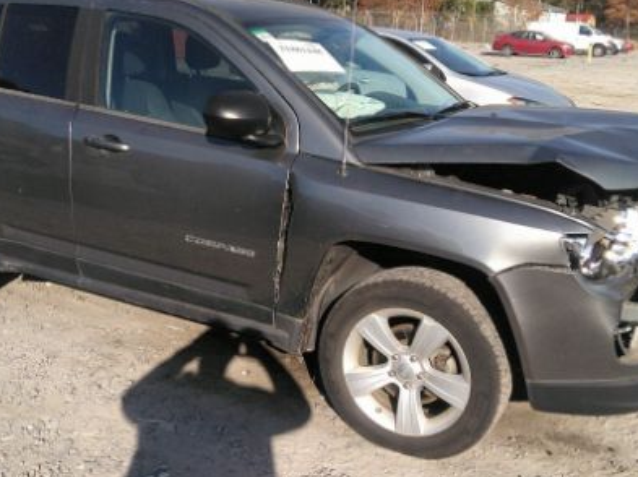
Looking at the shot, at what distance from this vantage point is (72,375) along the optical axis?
13.5 ft

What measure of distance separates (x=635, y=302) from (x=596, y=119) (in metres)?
1.04

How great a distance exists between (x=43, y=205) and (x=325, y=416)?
1.83 meters

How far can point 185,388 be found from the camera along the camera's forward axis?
4029 mm

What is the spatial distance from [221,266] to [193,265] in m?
0.16

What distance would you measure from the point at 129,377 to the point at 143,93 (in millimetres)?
1418

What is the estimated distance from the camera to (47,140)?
4.14m

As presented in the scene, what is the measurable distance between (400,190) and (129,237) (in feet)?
4.73

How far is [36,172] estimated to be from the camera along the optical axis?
4218 mm

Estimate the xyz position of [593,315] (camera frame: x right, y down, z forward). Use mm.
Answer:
(1028, 289, 3122)

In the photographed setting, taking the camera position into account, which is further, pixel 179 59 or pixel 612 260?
pixel 179 59

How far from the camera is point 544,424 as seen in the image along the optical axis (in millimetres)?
3875

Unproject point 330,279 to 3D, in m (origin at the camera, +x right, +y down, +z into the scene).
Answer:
(0.05, 0.18, 3.62)

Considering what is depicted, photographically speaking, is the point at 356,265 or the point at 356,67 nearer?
the point at 356,265

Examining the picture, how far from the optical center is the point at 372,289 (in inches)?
135

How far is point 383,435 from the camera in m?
3.54

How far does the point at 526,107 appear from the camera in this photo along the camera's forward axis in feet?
15.1

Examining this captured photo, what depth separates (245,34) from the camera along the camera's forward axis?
3.78 metres

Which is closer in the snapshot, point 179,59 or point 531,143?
point 531,143

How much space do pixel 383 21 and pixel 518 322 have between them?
49.8 meters

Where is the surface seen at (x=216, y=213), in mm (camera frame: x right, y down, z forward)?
(-463, -114, 3707)
